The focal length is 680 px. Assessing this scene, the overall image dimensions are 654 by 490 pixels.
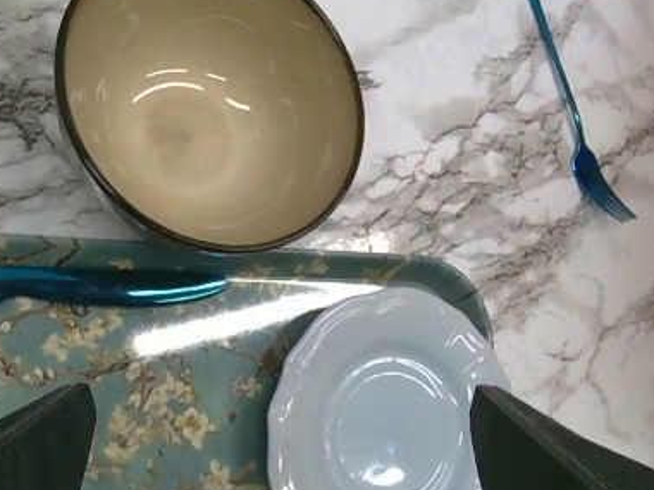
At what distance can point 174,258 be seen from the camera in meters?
0.310

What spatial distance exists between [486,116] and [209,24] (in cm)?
19.5

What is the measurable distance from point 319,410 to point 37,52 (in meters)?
0.210

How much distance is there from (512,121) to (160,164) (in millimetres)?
234

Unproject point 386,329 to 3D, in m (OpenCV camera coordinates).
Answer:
(0.030, 0.043, 0.340)

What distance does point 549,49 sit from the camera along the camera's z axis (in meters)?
0.467

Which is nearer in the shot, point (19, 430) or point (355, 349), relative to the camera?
point (19, 430)

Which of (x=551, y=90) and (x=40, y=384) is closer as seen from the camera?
(x=40, y=384)

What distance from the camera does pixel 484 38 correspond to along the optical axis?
1.456ft

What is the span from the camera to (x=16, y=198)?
0.294 m

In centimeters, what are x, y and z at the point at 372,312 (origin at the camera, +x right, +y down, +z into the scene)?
(2.2, 3.4, 33.5)

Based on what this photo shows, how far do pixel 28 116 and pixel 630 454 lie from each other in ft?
1.340

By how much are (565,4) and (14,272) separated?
1.319ft

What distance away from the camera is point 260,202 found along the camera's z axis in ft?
1.031

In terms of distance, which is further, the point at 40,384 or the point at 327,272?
the point at 327,272

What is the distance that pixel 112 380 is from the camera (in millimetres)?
289

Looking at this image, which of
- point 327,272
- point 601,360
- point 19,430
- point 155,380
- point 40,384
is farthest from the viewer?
point 601,360

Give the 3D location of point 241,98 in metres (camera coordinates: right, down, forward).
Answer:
(-0.041, -0.069, 0.331)

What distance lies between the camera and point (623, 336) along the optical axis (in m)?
0.452

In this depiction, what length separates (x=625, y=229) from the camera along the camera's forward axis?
472 mm

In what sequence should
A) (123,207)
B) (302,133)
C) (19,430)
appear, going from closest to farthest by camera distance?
(19,430) < (123,207) < (302,133)

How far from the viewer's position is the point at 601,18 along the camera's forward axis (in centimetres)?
50.3

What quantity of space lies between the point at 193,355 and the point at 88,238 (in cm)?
7.1
